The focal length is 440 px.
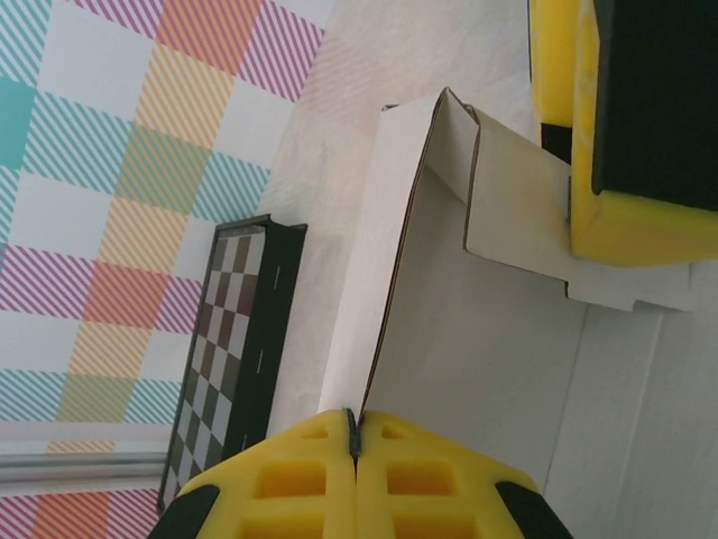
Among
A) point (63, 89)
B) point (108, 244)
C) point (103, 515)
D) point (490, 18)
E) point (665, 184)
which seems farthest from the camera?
point (103, 515)

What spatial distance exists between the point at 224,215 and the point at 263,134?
11.3 centimetres

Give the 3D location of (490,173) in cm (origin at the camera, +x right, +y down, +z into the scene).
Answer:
(3.0, -2.1, 9.5)

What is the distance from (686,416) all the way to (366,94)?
1.098 feet

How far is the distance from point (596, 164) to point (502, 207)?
0.085 feet

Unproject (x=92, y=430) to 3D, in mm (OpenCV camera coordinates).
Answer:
(-383, 235, 642)

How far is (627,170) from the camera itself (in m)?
0.07

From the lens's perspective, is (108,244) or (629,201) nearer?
(629,201)

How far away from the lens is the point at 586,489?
17.4 cm

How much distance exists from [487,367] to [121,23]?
48.3 cm

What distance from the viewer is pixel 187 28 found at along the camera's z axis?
45.5 centimetres

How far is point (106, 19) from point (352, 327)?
48.4 centimetres

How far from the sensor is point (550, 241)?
4.39 inches

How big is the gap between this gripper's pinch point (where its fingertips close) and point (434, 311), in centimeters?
5.0

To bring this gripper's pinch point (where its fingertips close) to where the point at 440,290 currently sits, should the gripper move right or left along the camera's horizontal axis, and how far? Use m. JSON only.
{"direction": "right", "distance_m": 0.025}

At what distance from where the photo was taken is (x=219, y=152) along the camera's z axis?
52.7 cm

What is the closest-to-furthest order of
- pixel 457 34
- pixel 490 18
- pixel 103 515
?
pixel 490 18, pixel 457 34, pixel 103 515

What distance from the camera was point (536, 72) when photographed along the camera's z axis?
0.13 meters

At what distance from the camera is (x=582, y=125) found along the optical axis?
8.7 centimetres

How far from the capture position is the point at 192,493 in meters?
0.06

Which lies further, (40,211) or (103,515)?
(103,515)

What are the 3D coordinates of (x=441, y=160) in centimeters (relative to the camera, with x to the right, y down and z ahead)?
(2.1, -2.6, 10.4)

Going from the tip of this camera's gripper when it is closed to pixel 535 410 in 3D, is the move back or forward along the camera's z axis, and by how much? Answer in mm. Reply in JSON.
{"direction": "forward", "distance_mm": 77}

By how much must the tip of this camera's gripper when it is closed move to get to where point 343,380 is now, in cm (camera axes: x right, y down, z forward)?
(-0.3, -1.2, 0.0)

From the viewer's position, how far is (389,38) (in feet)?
1.24

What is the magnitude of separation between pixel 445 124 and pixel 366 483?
0.233ft

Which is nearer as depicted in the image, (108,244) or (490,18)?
(490,18)
